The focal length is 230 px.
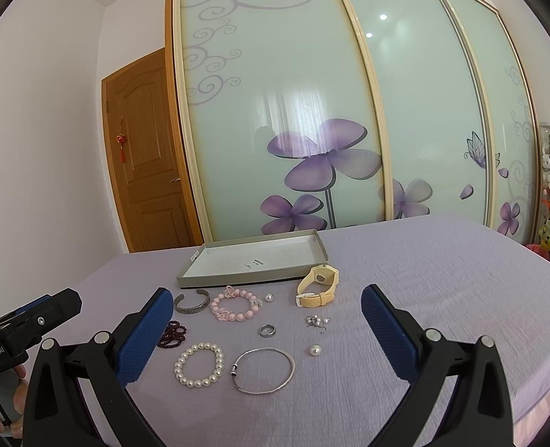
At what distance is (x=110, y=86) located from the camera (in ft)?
4.28

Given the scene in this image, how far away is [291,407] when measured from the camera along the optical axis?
16.3 cm

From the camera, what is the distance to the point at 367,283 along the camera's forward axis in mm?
346

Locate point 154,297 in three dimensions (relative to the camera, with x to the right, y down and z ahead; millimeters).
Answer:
(-55, 35, 90)

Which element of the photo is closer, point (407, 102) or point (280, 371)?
point (280, 371)

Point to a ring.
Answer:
[267, 329]

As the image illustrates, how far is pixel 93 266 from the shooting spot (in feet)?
4.41

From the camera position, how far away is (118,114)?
1371 millimetres

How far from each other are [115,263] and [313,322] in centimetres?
65.9

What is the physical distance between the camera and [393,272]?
0.36m

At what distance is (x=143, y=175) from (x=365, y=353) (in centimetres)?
176.4

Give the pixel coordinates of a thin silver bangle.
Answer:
(263, 370)

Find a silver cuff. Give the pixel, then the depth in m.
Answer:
(192, 301), 0.372 m

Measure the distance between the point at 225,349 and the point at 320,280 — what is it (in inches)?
7.59

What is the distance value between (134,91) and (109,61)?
59.7cm

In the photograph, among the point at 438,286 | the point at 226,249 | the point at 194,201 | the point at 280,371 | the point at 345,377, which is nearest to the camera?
the point at 345,377

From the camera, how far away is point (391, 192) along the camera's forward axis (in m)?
0.91

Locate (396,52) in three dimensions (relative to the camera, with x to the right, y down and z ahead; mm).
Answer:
(590, -814, 734)

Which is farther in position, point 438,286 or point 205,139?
point 205,139

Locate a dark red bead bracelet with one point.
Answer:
(173, 334)

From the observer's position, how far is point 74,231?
1.19 metres

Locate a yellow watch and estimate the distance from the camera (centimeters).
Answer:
[318,285], 37.0 centimeters

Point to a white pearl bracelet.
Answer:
(199, 365)
